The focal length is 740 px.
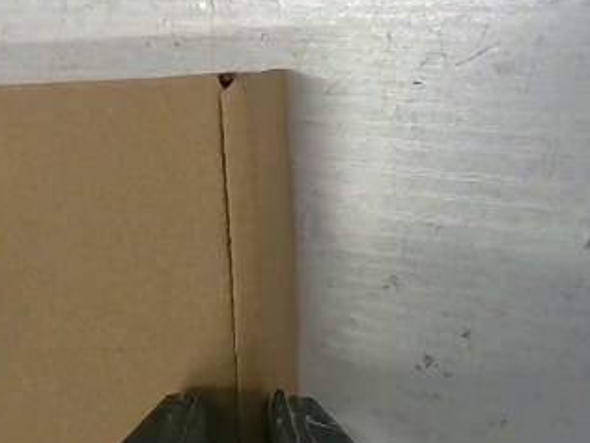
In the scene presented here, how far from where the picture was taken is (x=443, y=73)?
141mm

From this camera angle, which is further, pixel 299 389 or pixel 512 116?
pixel 299 389

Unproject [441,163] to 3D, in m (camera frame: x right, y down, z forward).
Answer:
(0.028, -0.011, 0.145)

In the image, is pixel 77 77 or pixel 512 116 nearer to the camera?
pixel 512 116

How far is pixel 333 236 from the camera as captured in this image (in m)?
0.155

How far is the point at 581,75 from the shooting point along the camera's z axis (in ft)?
0.438

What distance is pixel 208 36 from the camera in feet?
0.508

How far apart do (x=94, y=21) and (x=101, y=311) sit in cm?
6.5

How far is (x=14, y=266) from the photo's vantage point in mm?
149

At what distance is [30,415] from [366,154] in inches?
3.64

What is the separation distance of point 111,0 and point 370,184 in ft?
0.225

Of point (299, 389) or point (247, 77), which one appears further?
point (299, 389)

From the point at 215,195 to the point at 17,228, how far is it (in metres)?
0.045

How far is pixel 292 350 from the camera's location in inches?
6.23

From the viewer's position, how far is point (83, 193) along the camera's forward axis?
140 mm

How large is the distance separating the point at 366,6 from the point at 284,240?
0.155 feet

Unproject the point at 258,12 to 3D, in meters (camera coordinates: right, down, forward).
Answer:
(-0.007, -0.041, 0.150)

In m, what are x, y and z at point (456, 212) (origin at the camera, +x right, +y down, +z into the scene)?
(0.031, -0.002, 0.146)

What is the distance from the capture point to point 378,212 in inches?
5.95

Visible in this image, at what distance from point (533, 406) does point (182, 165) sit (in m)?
0.085

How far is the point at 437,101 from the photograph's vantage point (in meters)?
0.143
